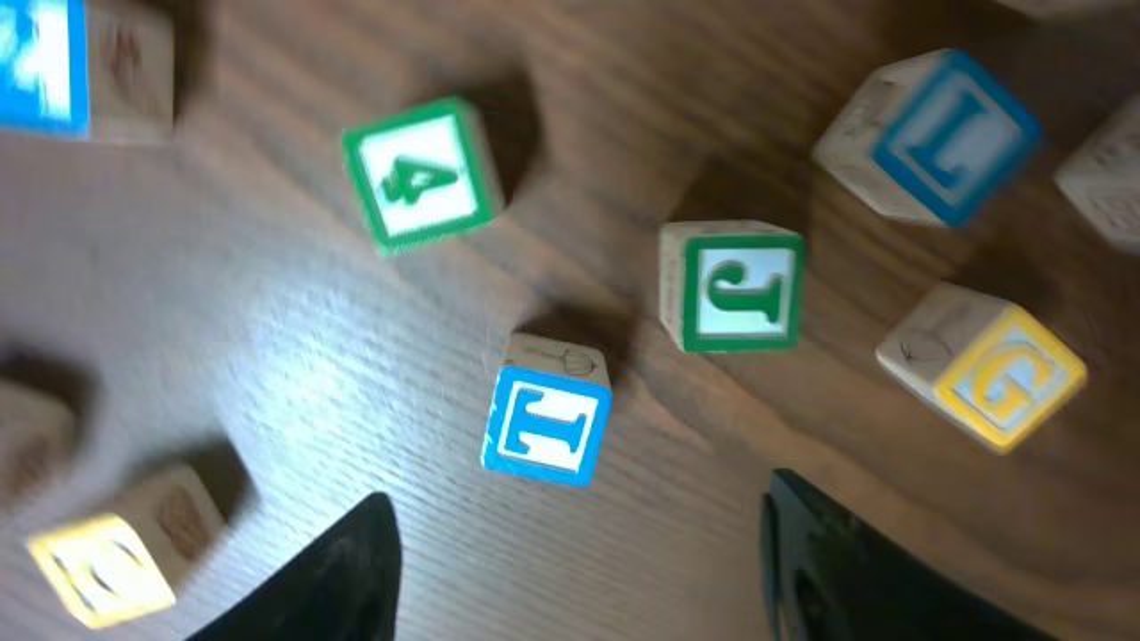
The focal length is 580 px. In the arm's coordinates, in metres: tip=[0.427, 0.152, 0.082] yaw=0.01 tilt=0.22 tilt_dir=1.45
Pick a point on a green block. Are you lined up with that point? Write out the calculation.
Green block: pixel (417, 159)
Spot straight below the gripper: (558, 404)
Offset right in the image ~ -0.033 m
Offset up in the image ~ 0.061 m
Image right, in the arm's axes = (cos(yaw), sin(yaw)) = (cos(0.01), sin(0.01)) = (1.000, 0.010)
Image up, in the arm's axes = (-sin(yaw), cos(yaw)) = (-0.010, 1.000)
Move = offset right * image right + offset up * image up = -0.033 * (1.000, 0.010) + 0.061 * (-0.010, 1.000) = (-0.034, 0.061) m
New position = tip + move = (0.427, 0.152) + (-0.034, 0.061) = (0.393, 0.213) m
Length of the move = sqrt((-0.034)**2 + 0.061**2) = 0.070 m
Lined up (within 0.02 m)? 0.070 >= 0.02, so no
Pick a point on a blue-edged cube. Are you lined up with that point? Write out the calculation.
Blue-edged cube: pixel (932, 136)
Spot straight below the gripper: (558, 404)
Offset right in the image ~ 0.089 m
Offset up in the image ~ 0.068 m
Image right, in the arm's axes = (cos(yaw), sin(yaw)) = (cos(0.01), sin(0.01)) = (1.000, 0.010)
Image up, in the arm's axes = (-sin(yaw), cos(yaw)) = (-0.010, 1.000)
Move = offset right * image right + offset up * image up = 0.089 * (1.000, 0.010) + 0.068 * (-0.010, 1.000) = (0.088, 0.069) m
New position = tip + move = (0.427, 0.152) + (0.088, 0.069) = (0.515, 0.221) m
Length of the move = sqrt(0.088**2 + 0.069**2) = 0.112 m
Lined up (within 0.02 m)? 0.112 >= 0.02, so no
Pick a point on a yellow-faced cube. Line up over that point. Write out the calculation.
Yellow-faced cube: pixel (971, 353)
Spot straight below the gripper: (558, 404)
Offset right in the image ~ 0.109 m
Offset up in the image ~ 0.014 m
Image right, in the arm's axes = (cos(yaw), sin(yaw)) = (cos(0.01), sin(0.01)) = (1.000, 0.010)
Image up, in the arm's axes = (-sin(yaw), cos(yaw)) = (-0.010, 1.000)
Move = offset right * image right + offset up * image up = 0.109 * (1.000, 0.010) + 0.014 * (-0.010, 1.000) = (0.109, 0.015) m
New position = tip + move = (0.427, 0.152) + (0.109, 0.015) = (0.536, 0.167) m
Length of the move = sqrt(0.109**2 + 0.015**2) = 0.110 m
Already lined up (within 0.02 m)? 0.110 >= 0.02, so no
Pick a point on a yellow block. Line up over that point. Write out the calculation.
Yellow block: pixel (1016, 374)
Spot straight below the gripper: (558, 404)
Offset right in the image ~ 0.122 m
Offset up in the image ~ 0.008 m
Image right, in the arm's axes = (cos(yaw), sin(yaw)) = (cos(0.01), sin(0.01)) = (1.000, 0.010)
Image up, in the arm's axes = (-sin(yaw), cos(yaw)) = (-0.010, 1.000)
Move = offset right * image right + offset up * image up = 0.122 * (1.000, 0.010) + 0.008 * (-0.010, 1.000) = (0.122, 0.009) m
New position = tip + move = (0.427, 0.152) + (0.122, 0.009) = (0.549, 0.161) m
Length of the move = sqrt(0.122**2 + 0.009**2) = 0.122 m
Already lined up (within 0.02 m)? 0.122 >= 0.02, so no
